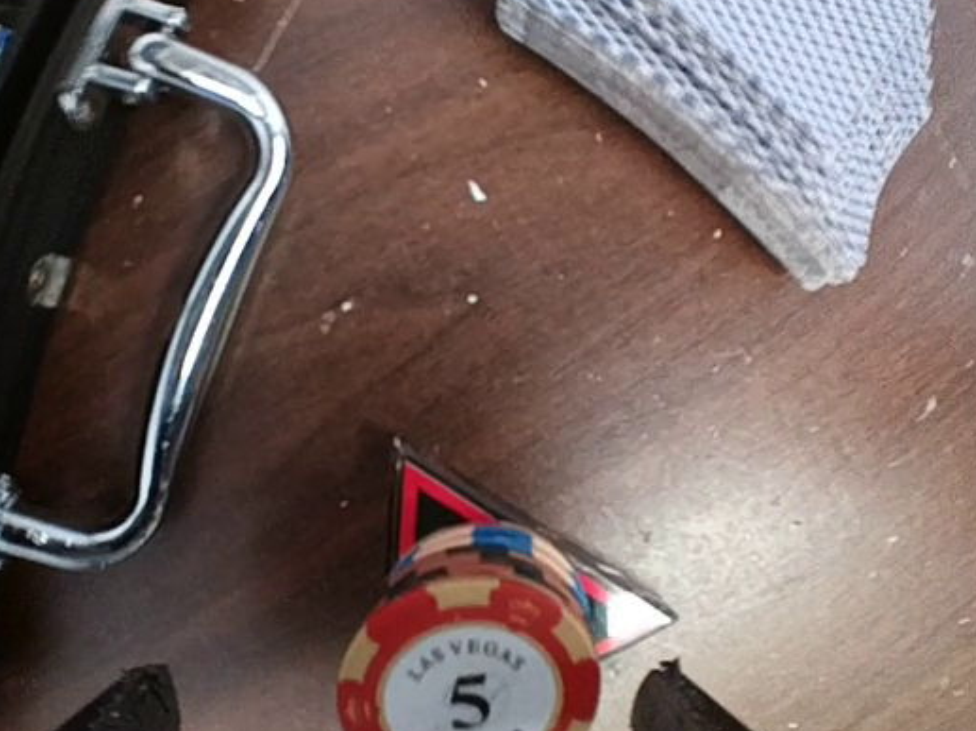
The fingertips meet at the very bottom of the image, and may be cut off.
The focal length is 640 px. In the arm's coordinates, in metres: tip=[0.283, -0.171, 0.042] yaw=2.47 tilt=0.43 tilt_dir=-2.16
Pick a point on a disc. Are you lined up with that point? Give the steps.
Disc: at (467, 675)
Going straight down, the gripper lands at: (405, 707)
Gap right in the image ≈ 0.010 m
Gap up in the image ≈ 0.010 m
Image right, in the arm's axes = (cos(yaw), sin(yaw)) = (cos(2.47), sin(2.47)) = (-0.783, 0.622)
Image up, in the arm's axes = (-sin(yaw), cos(yaw)) = (-0.622, -0.783)
Move = gap right × image right + gap up × image up = 0.010 × (-0.783, 0.622) + 0.010 × (-0.622, -0.783) = (-0.014, -0.002) m
Goal = tip + move = (0.283, -0.171) + (-0.014, -0.002) = (0.269, -0.173) m
Distance to move = √((-0.014)² + (-0.002)²) = 0.014 m
Lined up (within 0.02 m)? 0.014 < 0.02, so yes
